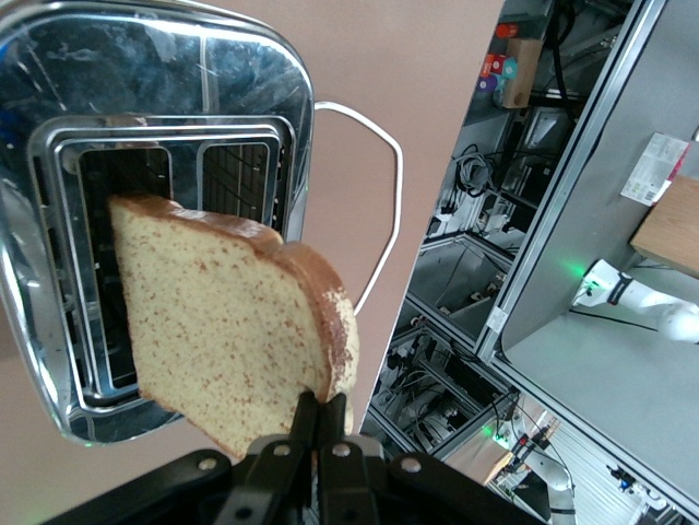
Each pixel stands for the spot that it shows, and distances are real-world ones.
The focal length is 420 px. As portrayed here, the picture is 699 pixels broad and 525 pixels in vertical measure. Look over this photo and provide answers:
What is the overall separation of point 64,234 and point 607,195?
1520 millimetres

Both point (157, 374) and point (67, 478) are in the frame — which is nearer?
point (157, 374)

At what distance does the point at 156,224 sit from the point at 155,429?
6.41 inches

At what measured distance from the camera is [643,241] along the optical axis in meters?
1.902

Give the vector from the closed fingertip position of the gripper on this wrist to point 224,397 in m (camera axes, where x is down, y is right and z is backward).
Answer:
(0.000, -0.047, -0.027)

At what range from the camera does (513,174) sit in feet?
7.260

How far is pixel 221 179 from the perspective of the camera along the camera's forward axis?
271mm

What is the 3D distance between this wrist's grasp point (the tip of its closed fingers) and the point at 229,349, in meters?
0.050

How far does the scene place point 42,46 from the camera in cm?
14.6

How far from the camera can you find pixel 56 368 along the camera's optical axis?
21.2 cm

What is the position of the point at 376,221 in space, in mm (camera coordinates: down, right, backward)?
(-63, 35, -619)

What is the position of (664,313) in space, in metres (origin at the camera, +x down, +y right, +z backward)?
(0.179, 1.141, -1.528)

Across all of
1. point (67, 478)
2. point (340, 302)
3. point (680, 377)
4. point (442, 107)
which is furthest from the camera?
point (680, 377)

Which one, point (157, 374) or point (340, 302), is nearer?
point (340, 302)

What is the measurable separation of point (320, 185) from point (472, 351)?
3.721 feet

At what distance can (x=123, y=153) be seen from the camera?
0.650ft

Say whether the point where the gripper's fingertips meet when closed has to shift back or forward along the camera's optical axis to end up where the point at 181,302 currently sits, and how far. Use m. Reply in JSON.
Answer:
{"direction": "forward", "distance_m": 0.026}

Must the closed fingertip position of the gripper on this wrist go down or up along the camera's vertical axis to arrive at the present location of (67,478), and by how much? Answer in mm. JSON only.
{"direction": "down", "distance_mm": 188}

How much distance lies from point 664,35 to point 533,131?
113.1cm

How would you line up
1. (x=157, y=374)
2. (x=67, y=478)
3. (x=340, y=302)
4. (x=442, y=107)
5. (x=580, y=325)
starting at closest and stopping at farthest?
1. (x=340, y=302)
2. (x=157, y=374)
3. (x=67, y=478)
4. (x=442, y=107)
5. (x=580, y=325)

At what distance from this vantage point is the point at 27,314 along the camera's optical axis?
190 mm

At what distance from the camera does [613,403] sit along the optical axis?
4.544 ft

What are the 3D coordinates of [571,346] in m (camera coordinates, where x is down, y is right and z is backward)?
(0.312, 0.837, -1.602)

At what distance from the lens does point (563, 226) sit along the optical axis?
1218 millimetres

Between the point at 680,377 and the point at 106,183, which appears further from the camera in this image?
the point at 680,377

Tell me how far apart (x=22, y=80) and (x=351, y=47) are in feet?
1.176

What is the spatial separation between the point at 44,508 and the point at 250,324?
1.697 feet
